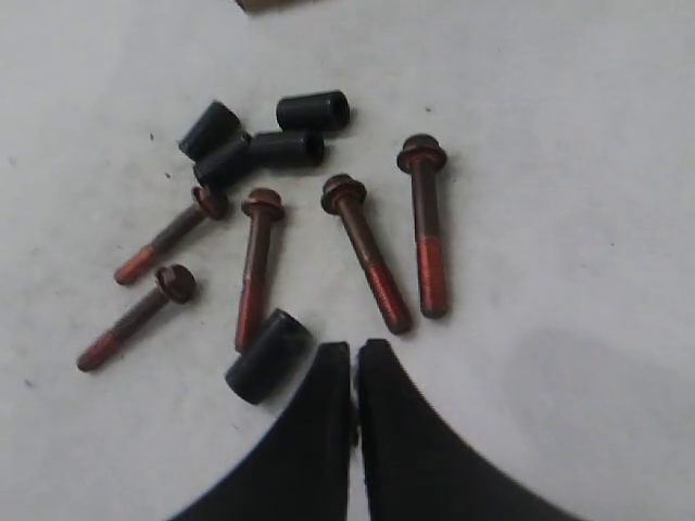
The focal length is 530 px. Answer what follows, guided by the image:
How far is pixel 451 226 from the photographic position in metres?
0.209

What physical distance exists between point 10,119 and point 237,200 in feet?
0.957

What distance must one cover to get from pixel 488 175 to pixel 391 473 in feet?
0.491

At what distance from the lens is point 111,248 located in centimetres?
30.2

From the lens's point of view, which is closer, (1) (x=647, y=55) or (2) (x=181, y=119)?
(1) (x=647, y=55)

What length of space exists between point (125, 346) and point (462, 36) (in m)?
0.220

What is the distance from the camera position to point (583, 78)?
0.213 meters

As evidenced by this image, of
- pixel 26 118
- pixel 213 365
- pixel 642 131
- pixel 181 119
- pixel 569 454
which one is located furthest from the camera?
pixel 26 118

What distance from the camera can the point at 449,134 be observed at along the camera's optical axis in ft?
0.755

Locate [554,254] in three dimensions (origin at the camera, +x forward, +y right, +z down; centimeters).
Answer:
(18.5, 7.0, 0.6)

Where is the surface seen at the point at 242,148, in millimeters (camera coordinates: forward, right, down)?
(265, -55, -44)

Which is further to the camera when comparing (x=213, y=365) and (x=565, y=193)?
(x=213, y=365)

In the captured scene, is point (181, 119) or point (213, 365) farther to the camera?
point (181, 119)

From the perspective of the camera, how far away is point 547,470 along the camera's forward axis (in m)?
0.157

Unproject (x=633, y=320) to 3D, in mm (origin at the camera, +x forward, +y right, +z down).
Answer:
(165, 86, 26)

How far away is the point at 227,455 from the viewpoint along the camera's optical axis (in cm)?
20.8

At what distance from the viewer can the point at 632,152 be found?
0.622 ft

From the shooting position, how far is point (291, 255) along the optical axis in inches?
9.43

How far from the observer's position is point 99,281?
0.961 ft

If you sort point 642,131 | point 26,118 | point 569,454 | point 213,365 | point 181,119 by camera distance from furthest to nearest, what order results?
1. point 26,118
2. point 181,119
3. point 213,365
4. point 642,131
5. point 569,454

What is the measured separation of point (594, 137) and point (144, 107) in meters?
0.280

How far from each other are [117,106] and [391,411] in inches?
13.69

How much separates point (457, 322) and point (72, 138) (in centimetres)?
32.1
